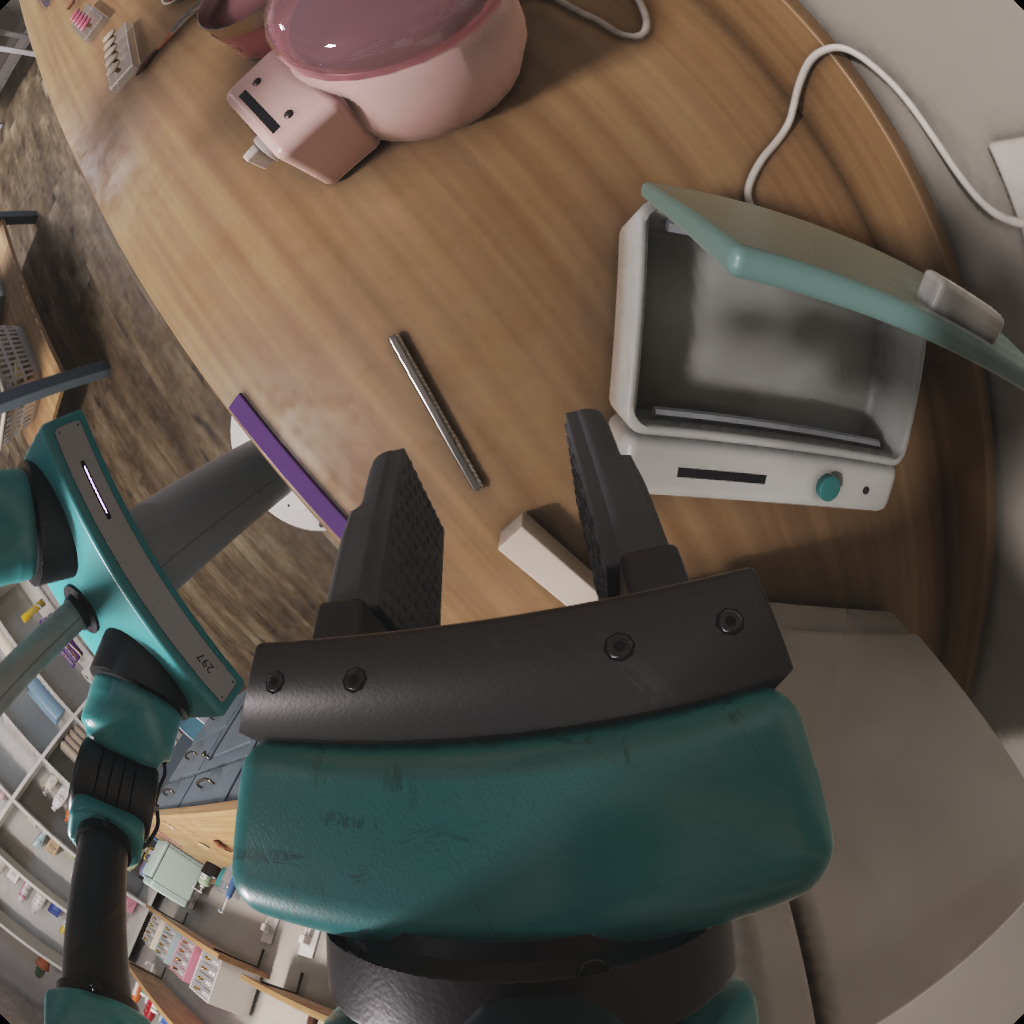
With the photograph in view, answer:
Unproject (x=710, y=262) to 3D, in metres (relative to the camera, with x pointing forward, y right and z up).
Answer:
(0.223, 0.126, 0.158)

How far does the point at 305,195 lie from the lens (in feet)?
0.731

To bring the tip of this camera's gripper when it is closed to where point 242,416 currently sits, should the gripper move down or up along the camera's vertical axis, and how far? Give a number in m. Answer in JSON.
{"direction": "up", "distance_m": 0.065}

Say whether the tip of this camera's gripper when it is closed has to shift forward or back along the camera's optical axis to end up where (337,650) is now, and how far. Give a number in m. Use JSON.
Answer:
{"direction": "back", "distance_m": 0.061}

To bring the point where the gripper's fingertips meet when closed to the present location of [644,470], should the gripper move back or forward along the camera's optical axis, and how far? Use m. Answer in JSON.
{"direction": "forward", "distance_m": 0.104}

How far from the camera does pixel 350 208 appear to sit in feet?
0.750

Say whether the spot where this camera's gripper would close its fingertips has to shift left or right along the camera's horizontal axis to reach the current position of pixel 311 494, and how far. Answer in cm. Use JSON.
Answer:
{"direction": "left", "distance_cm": 15.4}

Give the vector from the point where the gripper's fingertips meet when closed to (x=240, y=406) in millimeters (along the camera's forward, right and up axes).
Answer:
(157, -210, 73)

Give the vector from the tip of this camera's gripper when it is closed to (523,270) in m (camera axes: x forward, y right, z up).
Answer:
(0.115, 0.012, 0.143)

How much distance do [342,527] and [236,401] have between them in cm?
13.6

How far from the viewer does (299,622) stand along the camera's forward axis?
1466 mm

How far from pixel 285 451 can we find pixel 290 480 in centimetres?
2.4

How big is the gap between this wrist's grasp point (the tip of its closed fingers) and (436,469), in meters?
0.184

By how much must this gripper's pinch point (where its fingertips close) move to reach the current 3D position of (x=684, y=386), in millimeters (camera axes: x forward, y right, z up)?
(128, 117, 71)

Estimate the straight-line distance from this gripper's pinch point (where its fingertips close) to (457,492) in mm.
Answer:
186

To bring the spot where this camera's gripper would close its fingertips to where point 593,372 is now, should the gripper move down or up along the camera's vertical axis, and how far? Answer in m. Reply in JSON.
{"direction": "up", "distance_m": 0.081}

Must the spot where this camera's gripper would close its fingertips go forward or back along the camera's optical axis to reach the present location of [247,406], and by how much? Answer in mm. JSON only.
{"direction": "forward", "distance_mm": 157}

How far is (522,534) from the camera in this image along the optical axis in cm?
29.5

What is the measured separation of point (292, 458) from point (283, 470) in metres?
0.014

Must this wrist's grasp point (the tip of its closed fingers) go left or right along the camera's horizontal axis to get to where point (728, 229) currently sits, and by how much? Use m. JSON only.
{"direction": "right", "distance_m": 0.068}
